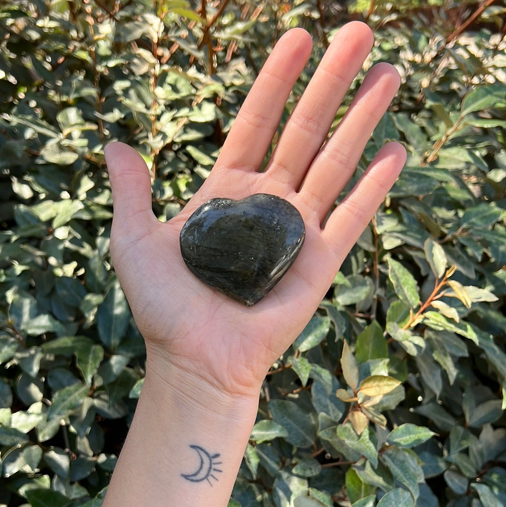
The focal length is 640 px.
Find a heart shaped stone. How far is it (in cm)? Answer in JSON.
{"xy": [242, 244], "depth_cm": 31.3}
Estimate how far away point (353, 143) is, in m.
0.330
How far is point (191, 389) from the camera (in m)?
0.287
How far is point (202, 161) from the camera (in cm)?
36.3
